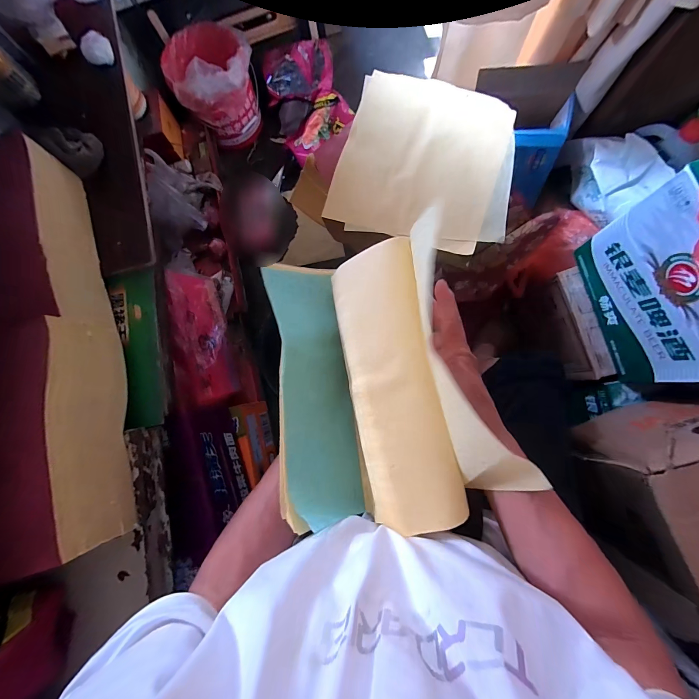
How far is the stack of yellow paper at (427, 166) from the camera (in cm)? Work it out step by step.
Edge pixels: (344, 144), (511, 181)
Physical span ≈ 31.0 cm
Span in the image = √((511 − 344)² + (181 − 144)²) = 171 px
Focal length ≈ 310 px
Depth = focal length × physical span / span in the image = 310 × 31.0 / 171 = 56.2 cm
